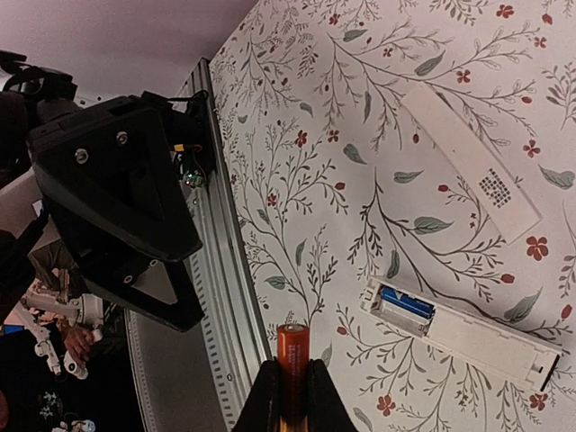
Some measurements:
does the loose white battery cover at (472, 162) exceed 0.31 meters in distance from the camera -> no
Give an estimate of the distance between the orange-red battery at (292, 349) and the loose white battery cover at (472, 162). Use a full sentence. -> The vector from the orange-red battery at (292, 349) to the loose white battery cover at (472, 162) has a length of 0.189 meters.
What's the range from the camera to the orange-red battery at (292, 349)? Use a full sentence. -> Measured from the camera, the orange-red battery at (292, 349) is 0.086 meters away.
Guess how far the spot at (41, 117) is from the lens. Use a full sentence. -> In this image, the depth of the spot at (41, 117) is roughly 0.163 meters.
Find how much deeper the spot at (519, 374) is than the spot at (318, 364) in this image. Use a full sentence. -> Taking the spot at (318, 364) as the reference, the spot at (519, 374) is farther away by 0.045 meters.
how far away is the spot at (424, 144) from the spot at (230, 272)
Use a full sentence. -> Measured in 3D, the distance from the spot at (230, 272) to the spot at (424, 144) is 0.279 meters.
